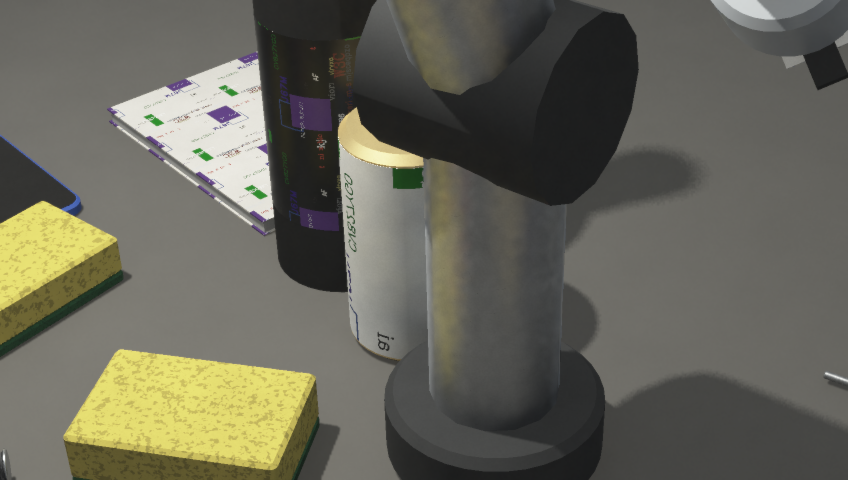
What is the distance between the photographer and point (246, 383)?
0.66 m

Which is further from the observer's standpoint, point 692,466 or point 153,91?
point 153,91

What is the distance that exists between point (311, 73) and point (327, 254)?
0.11 meters

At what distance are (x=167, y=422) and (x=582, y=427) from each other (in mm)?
184

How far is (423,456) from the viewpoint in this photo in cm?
61.9

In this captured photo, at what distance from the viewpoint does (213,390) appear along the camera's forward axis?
0.65 meters

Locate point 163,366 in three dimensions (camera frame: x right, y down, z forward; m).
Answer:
(-0.122, 0.059, 0.669)

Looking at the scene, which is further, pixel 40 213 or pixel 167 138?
pixel 167 138

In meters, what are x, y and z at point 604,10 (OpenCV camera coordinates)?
(0.067, -0.085, 0.528)

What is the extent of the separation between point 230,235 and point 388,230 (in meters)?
0.17

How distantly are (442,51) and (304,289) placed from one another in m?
0.29

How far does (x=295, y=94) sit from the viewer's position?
70.2cm

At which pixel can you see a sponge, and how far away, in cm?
[192,421], 63.7 cm

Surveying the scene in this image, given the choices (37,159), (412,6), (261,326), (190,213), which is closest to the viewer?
(412,6)

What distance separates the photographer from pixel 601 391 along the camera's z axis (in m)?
0.65

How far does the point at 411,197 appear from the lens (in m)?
0.66

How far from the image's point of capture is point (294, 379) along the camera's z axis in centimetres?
65.9

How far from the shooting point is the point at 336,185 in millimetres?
727
